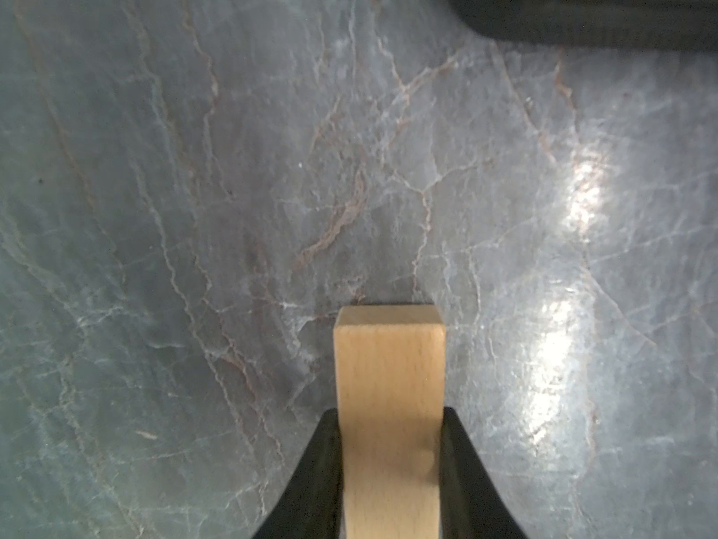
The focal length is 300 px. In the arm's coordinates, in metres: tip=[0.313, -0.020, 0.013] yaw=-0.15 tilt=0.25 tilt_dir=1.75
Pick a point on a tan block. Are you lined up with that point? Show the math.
Tan block: at (392, 421)
Where the gripper would land: (395, 433)
Gap right in the image ~ 0.000 m
Gap up in the image ~ 0.014 m
Image right, in the arm's axes = (cos(yaw), sin(yaw)) = (cos(-0.15), sin(-0.15)) = (0.989, -0.149)
Image up, in the arm's axes = (-sin(yaw), cos(yaw)) = (0.149, 0.989)
Move = gap right * image right + gap up * image up = 0.000 * (0.989, -0.149) + 0.014 * (0.149, 0.989) = (0.002, 0.014) m
New position = tip + move = (0.313, -0.020) + (0.002, 0.014) = (0.315, -0.006) m
Length of the move = sqrt(0.002**2 + 0.014**2) = 0.014 m
Lined up (within 0.02 m)? 0.014 < 0.02, so yes
